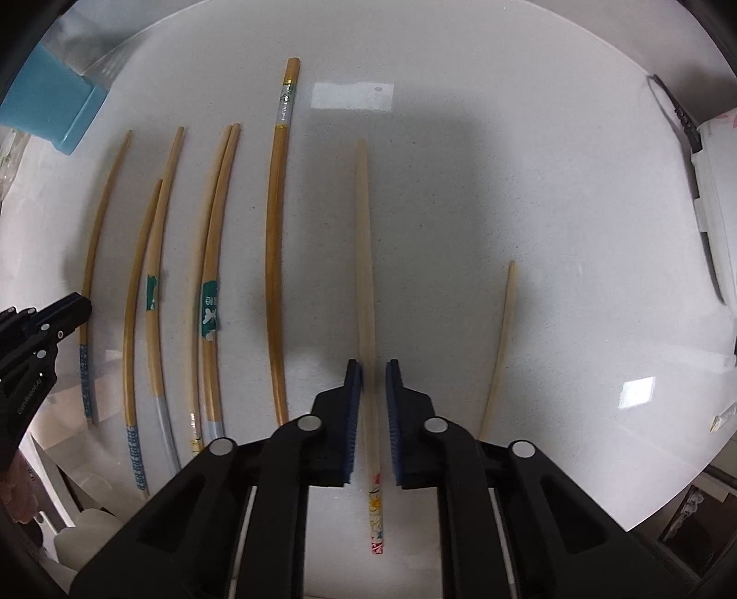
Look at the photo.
For this photo, is the surface at (508, 294) or the surface at (347, 424) closer to the camera?
[1] the surface at (508, 294) [2] the surface at (347, 424)

2

how far apart the surface at (578, 300) and the surface at (293, 252)
[1] 32.8 cm [2] 15.2 cm

2

From this vantage point, how far off is the surface at (293, 252)?
[1] 8.7 cm [2] 12.6 cm

2

